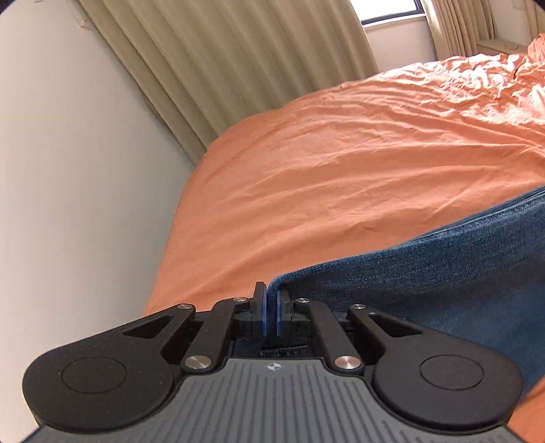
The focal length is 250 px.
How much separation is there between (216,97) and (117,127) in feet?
2.140

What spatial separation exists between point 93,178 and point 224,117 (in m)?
0.933

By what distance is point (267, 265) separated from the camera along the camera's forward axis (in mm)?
429

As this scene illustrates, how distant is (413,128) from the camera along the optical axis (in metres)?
0.517

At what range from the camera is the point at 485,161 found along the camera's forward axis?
0.362 metres

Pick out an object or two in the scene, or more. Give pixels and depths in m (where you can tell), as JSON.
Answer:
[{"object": "orange bedsheet", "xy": [341, 163], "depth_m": 0.528}, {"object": "blue denim pants", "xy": [442, 273]}, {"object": "pale wall", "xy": [68, 170], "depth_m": 0.773}]

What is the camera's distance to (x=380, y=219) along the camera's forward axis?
392 mm

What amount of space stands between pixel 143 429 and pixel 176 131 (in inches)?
71.38

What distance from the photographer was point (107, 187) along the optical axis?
97.0 cm

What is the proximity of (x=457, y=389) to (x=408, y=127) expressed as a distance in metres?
0.640

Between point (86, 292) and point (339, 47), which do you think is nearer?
point (86, 292)

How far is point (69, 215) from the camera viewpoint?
0.749m

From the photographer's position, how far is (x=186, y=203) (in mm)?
733

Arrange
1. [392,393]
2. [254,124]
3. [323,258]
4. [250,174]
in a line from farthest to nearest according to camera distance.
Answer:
[254,124], [250,174], [323,258], [392,393]

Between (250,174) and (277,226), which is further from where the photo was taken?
(250,174)

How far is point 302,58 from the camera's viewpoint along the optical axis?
125.3 cm

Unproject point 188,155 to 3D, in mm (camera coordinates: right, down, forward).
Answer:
(-585, -527, 1697)

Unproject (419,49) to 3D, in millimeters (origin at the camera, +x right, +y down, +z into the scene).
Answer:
(1015, -1238, 1202)
